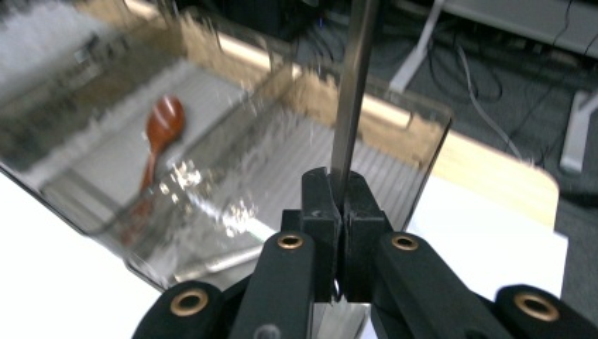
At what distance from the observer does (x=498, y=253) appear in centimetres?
28.7

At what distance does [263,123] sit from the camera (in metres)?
0.30

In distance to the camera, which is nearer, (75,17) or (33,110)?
(33,110)

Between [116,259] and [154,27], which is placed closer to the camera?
[116,259]

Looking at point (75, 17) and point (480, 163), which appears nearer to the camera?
point (480, 163)

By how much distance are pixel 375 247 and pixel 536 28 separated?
1.61 m

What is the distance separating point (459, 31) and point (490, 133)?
705mm

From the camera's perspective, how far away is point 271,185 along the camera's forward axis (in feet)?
1.06

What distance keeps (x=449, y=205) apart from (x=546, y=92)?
1460 millimetres

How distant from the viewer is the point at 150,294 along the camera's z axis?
259 mm

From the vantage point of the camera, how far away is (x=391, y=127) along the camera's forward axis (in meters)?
0.34

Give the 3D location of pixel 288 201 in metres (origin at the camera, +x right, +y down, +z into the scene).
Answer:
(-0.011, 0.032, 0.314)

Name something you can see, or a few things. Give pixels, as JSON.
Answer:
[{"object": "thin metal utensil", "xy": [356, 85]}]

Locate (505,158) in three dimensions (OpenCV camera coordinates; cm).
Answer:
(24.6, -1.3, 36.2)

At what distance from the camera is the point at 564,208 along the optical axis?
1022mm

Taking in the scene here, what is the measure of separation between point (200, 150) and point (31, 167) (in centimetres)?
21.1

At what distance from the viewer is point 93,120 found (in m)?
0.33

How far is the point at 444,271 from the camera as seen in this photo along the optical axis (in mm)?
59
